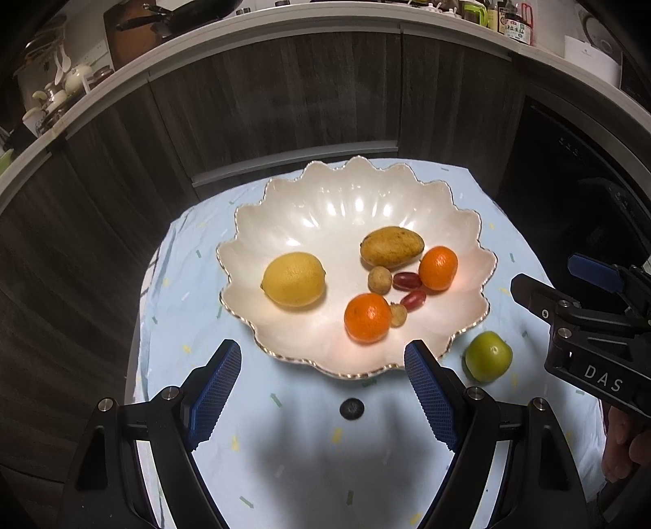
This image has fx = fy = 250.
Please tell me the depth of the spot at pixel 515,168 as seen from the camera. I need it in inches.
I'd estimate 22.4 inches.
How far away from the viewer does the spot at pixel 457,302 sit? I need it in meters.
That's 0.224 meters.
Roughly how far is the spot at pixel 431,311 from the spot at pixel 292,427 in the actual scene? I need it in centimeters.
Somewhere around 17.8 centimeters.
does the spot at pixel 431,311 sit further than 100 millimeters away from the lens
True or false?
true
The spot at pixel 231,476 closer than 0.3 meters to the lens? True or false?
true
